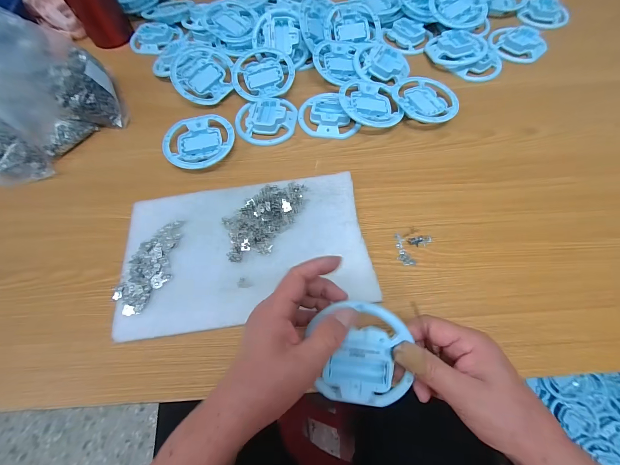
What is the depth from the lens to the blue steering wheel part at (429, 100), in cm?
45.1
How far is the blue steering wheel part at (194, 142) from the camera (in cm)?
43.2
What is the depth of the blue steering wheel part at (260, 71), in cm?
47.8
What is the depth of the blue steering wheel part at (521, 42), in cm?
52.2
